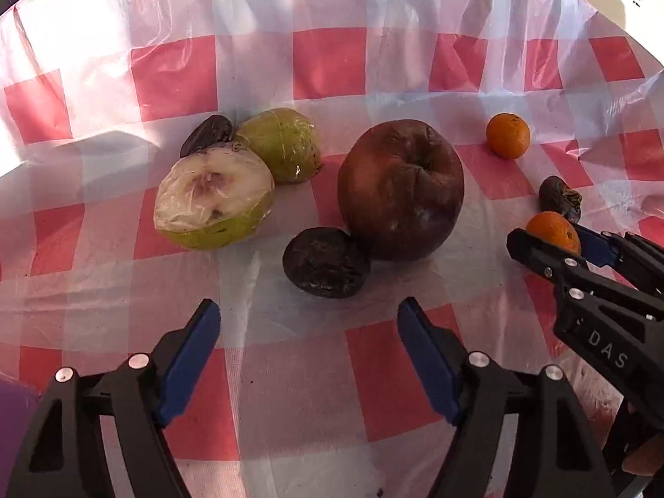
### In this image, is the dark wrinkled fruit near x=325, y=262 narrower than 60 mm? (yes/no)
yes

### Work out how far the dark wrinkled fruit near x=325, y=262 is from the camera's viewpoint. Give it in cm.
Close to 11.9 cm.

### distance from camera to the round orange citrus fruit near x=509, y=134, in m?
Roughly 0.170 m from the viewpoint.

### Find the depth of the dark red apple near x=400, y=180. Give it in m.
I'd estimate 0.108 m.

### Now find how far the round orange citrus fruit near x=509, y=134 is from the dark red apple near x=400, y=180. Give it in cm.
~14.1 cm

